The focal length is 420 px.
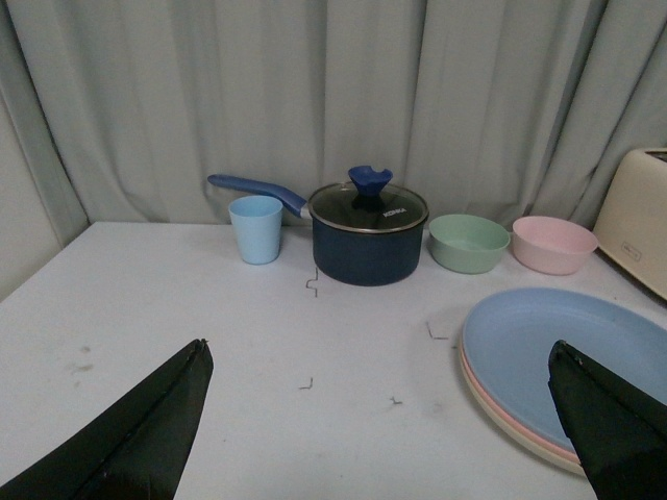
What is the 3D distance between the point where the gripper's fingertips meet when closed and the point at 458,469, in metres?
0.305

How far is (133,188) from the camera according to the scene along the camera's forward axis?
26.48 inches

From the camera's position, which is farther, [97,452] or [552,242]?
[552,242]

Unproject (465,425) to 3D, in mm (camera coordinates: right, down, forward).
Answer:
(122, 157, 382)

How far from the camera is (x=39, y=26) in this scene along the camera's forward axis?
52.0cm

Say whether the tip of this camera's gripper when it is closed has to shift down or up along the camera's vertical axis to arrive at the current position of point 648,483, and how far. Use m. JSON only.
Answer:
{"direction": "down", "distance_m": 0.019}

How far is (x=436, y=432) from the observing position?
0.376 m

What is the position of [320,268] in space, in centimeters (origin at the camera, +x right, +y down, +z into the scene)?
(-1.9, 1.8, 60.2)

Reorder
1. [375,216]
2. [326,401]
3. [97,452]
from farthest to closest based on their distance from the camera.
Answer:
[375,216] → [326,401] → [97,452]

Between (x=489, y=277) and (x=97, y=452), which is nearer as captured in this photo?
(x=97, y=452)

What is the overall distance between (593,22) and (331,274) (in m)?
0.474

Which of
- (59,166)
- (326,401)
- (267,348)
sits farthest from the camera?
(59,166)

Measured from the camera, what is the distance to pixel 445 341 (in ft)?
1.580

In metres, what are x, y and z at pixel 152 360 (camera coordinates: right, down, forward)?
(-0.196, 0.114, 0.450)

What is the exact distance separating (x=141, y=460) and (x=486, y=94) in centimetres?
60.7

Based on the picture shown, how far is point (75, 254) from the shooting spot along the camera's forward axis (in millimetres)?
629

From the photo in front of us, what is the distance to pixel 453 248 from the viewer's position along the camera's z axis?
58.7cm

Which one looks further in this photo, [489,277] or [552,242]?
[552,242]

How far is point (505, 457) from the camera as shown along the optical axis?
0.353 m

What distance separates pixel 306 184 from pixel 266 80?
0.548 ft

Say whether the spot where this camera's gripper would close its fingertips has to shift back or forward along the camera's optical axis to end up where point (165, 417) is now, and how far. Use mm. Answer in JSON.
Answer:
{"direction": "back", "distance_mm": 23}

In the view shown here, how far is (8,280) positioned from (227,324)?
0.326 m

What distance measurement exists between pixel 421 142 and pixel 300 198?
19.6 centimetres

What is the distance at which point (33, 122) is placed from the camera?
577 millimetres

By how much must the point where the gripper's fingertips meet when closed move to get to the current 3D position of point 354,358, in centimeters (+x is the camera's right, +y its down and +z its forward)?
(1.5, 9.1, 35.3)

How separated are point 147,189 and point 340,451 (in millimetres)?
521

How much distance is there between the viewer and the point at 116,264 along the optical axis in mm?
608
